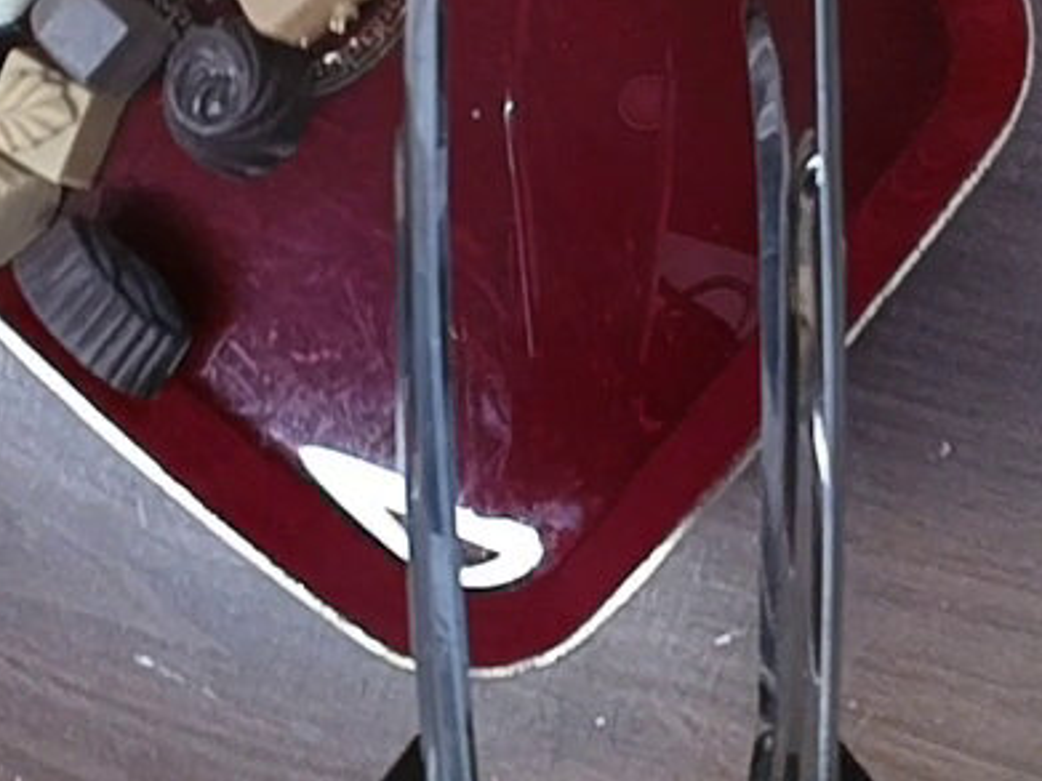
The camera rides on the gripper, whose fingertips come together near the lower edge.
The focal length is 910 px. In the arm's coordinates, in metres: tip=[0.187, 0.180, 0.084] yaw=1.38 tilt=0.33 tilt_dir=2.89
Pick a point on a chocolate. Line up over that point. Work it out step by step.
Chocolate: at (97, 294)
Where the gripper would land: (617, 576)
Offset right in the image ≈ -0.087 m
Offset up in the image ≈ 0.050 m
Image right, in the arm's axes = (cos(yaw), sin(yaw)) = (cos(1.38), sin(1.38)) = (0.190, 0.982)
Image up, in the arm's axes = (-sin(yaw), cos(yaw)) = (-0.982, 0.190)
Move = offset right · image right + offset up · image up = -0.087 · (0.190, 0.982) + 0.050 · (-0.982, 0.190) = (-0.066, -0.076) m
Target = tip + move = (0.187, 0.180) + (-0.066, -0.076) = (0.121, 0.104) m
Distance to move = √((-0.066)² + (-0.076)²) = 0.101 m
Lined up to begin with (within 0.02 m)? 0.101 ≥ 0.02, so no
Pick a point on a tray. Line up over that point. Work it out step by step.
Tray: at (606, 238)
Where the gripper would land: (617, 576)
Offset right in the image ≈ -0.001 m
Offset up in the image ≈ 0.057 m
Image right, in the arm's axes = (cos(yaw), sin(yaw)) = (cos(1.38), sin(1.38)) = (0.190, 0.982)
Image up, in the arm's axes = (-sin(yaw), cos(yaw)) = (-0.982, 0.190)
Move = offset right · image right + offset up · image up = -0.001 · (0.190, 0.982) + 0.057 · (-0.982, 0.190) = (-0.056, 0.010) m
Target = tip + move = (0.187, 0.180) + (-0.056, 0.010) = (0.131, 0.190) m
Distance to move = √((-0.056)² + 0.010²) = 0.057 m
Lined up to begin with (within 0.02 m)? 0.057 ≥ 0.02, so no
